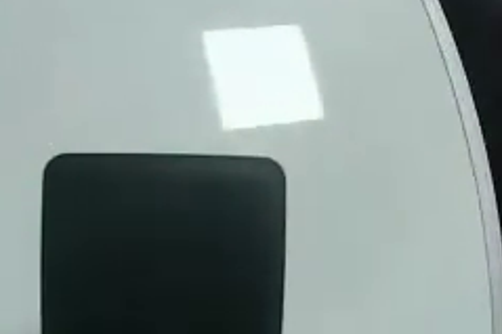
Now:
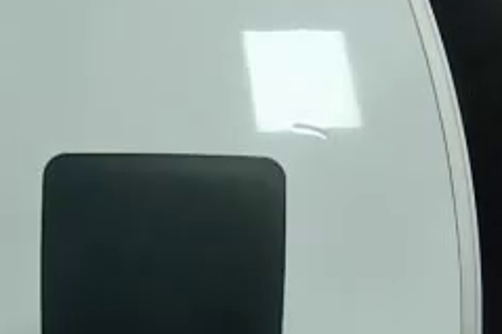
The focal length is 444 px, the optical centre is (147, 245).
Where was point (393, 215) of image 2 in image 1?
[429, 210]
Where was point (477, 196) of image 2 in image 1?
[495, 185]
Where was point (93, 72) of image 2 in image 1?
[135, 85]
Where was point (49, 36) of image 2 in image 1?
[81, 48]
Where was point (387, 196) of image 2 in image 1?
[423, 193]
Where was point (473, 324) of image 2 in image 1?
[501, 302]
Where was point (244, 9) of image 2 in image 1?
[277, 16]
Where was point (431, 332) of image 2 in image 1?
[468, 315]
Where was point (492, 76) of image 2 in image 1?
[497, 71]
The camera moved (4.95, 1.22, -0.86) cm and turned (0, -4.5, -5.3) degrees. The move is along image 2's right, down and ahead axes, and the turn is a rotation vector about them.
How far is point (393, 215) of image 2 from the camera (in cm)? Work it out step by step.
Same point in image 1: (429, 210)
Lens distortion: too large to triangulate
Depth ≈ 22.1 cm
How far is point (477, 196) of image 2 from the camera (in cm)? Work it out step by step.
Same point in image 1: (495, 185)
Lens distortion: too large to triangulate
Depth ≈ 21.9 cm
